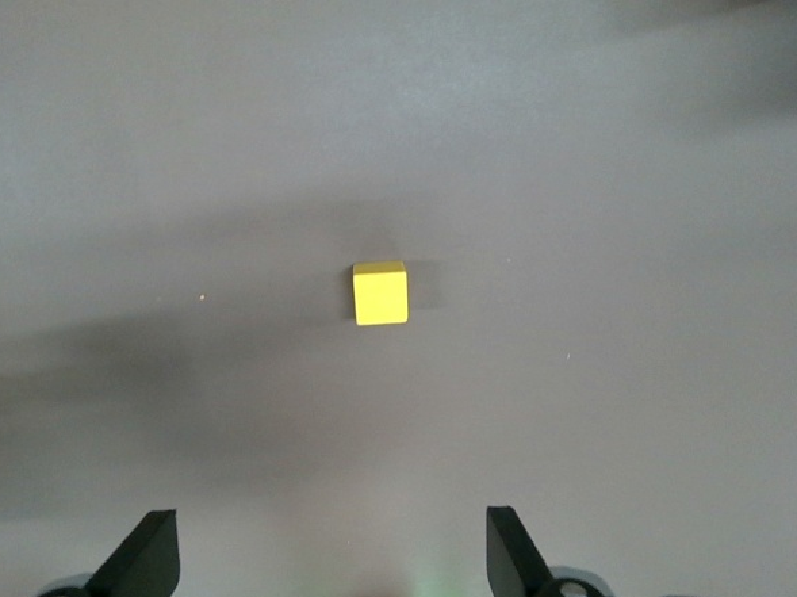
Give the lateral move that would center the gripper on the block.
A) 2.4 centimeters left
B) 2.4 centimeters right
B) 2.4 centimeters right
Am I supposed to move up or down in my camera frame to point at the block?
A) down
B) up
B) up
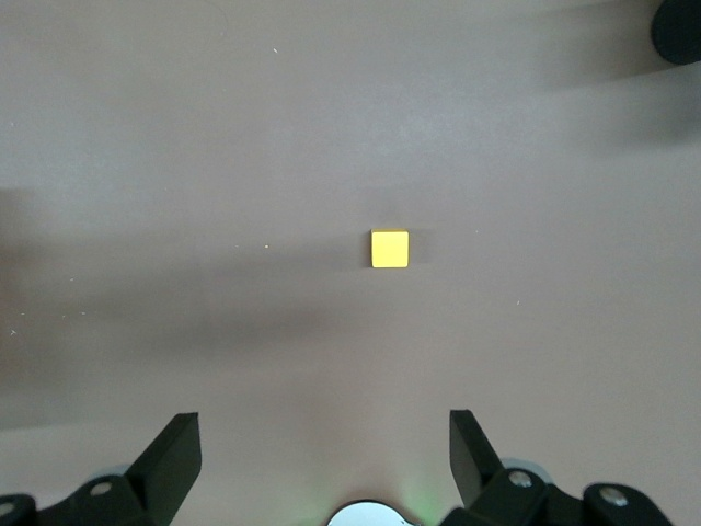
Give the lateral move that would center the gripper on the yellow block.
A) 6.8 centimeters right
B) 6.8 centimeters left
A) 6.8 centimeters right
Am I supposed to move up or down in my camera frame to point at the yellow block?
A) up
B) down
A) up
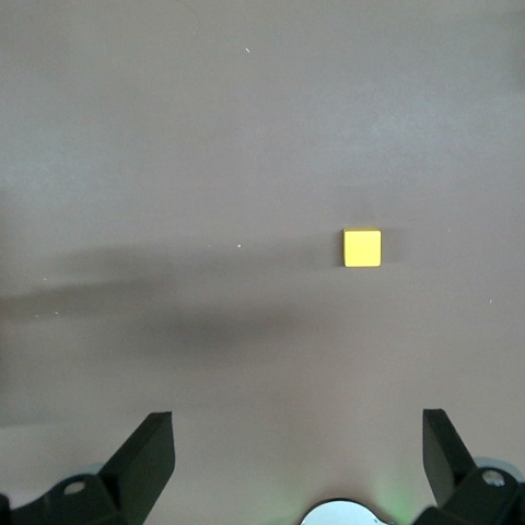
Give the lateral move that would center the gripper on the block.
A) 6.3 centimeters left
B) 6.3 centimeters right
B) 6.3 centimeters right
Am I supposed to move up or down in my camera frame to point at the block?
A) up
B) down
A) up
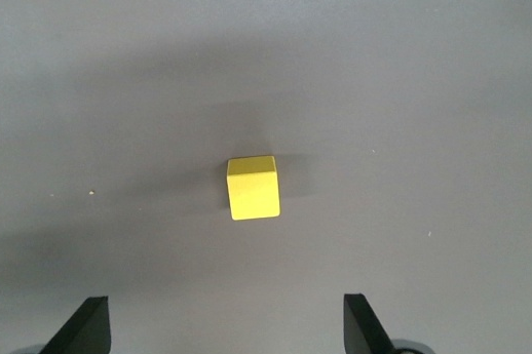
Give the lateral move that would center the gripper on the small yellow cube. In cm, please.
1.3 centimeters right
